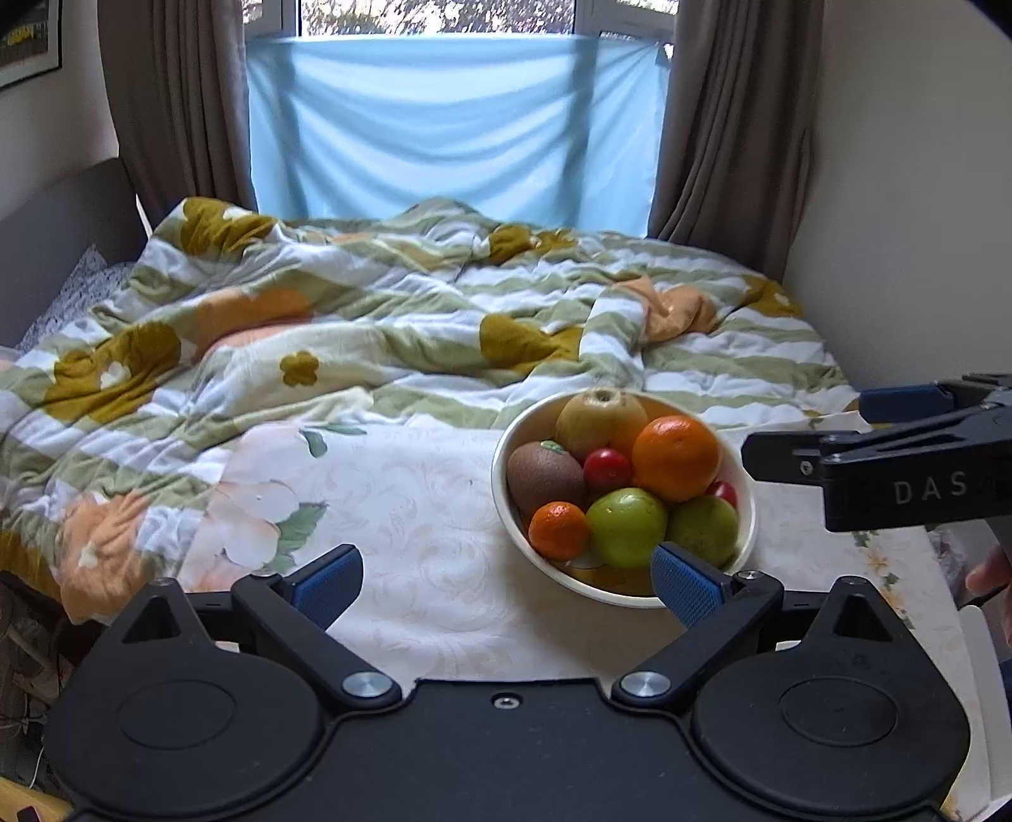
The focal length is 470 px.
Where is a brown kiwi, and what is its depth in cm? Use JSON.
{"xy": [543, 472], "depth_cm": 31.3}
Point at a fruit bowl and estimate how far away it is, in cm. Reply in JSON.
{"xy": [539, 423], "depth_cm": 37.2}
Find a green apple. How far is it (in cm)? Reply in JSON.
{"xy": [627, 520], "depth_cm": 28.0}
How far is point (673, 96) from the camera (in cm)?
100.7
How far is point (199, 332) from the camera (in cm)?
74.6
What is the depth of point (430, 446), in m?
0.387
